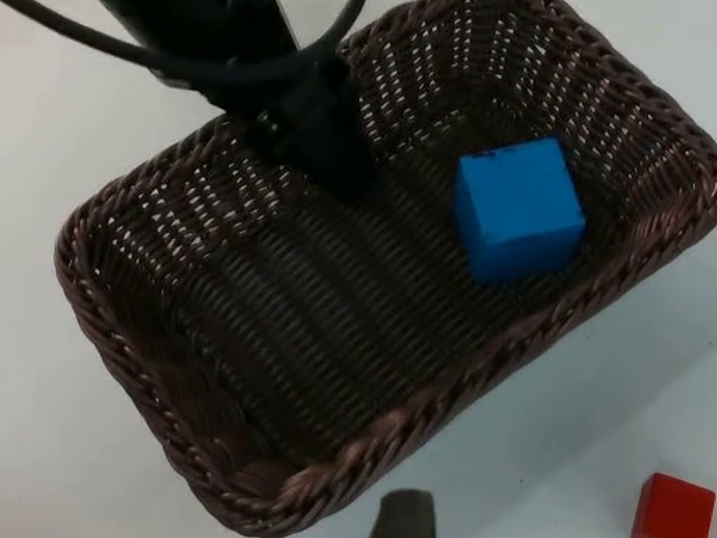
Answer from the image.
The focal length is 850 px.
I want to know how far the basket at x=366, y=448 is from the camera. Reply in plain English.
The camera sees the basket at x=366, y=448 at a depth of 35.9 centimeters.
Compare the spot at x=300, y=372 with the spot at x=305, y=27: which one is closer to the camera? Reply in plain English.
Of the spot at x=300, y=372 and the spot at x=305, y=27, nearest the camera position is the spot at x=300, y=372.
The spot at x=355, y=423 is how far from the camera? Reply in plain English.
Seen from the camera, the spot at x=355, y=423 lies at a depth of 42.2 centimeters.
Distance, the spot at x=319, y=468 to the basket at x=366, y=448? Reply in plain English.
The Euclidean distance from the spot at x=319, y=468 to the basket at x=366, y=448 measures 2.5 centimeters.
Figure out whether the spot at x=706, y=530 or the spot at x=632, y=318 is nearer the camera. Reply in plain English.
Of the spot at x=632, y=318 and the spot at x=706, y=530, nearest the camera position is the spot at x=706, y=530.
